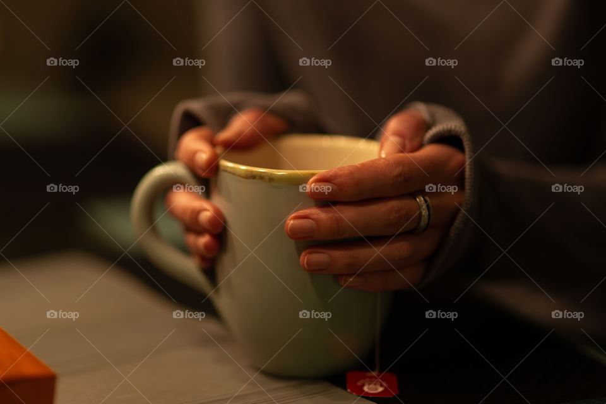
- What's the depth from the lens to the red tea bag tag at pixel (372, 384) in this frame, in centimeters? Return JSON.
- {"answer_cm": 46}
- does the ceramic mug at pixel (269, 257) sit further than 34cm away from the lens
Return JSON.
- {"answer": true}
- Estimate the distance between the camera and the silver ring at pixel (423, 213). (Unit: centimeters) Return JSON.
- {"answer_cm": 47}
